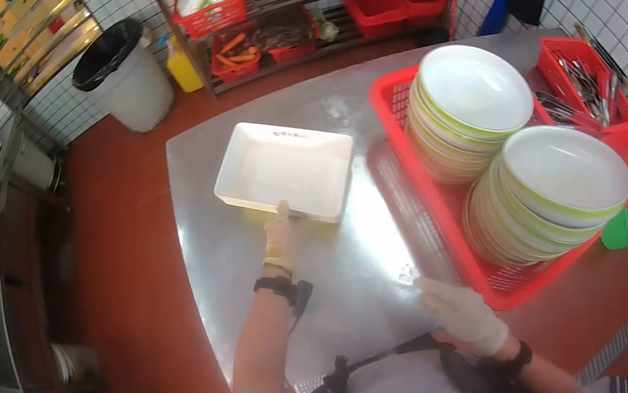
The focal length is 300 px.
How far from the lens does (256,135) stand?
0.69m

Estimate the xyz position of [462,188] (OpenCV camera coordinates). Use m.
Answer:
(0.332, -0.017, 0.604)

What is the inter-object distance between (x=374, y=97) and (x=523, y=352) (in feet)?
1.87

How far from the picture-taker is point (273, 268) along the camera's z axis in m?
0.52

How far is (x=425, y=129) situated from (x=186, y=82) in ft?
5.49

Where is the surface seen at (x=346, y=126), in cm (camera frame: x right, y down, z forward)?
(8.5, -18.9, 77.8)

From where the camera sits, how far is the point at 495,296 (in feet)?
1.46

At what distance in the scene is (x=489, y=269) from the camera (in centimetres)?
62.6

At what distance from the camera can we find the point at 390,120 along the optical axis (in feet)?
1.93

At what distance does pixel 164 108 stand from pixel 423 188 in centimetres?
176.3

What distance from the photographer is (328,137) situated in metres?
0.68

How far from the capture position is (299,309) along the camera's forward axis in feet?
1.69

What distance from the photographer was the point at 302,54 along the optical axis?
5.655 feet

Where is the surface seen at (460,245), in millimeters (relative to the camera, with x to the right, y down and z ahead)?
(261, 90, 482)

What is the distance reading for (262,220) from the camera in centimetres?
61.8

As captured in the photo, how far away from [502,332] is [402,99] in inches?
22.57
